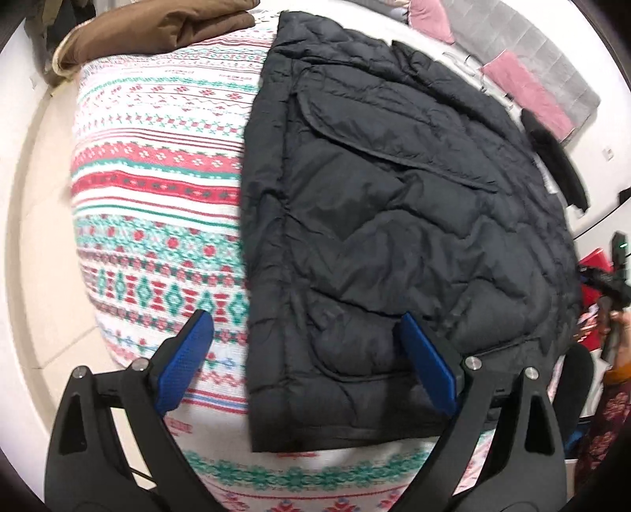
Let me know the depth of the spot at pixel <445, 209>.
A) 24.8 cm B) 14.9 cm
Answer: B)
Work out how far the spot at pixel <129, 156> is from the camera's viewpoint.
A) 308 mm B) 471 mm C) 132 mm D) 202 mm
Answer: C)
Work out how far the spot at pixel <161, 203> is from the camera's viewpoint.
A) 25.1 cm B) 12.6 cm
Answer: B)
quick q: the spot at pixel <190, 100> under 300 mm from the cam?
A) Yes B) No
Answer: A)
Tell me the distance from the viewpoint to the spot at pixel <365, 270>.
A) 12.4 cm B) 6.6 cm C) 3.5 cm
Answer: A)
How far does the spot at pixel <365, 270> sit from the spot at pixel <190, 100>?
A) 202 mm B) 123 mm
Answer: A)
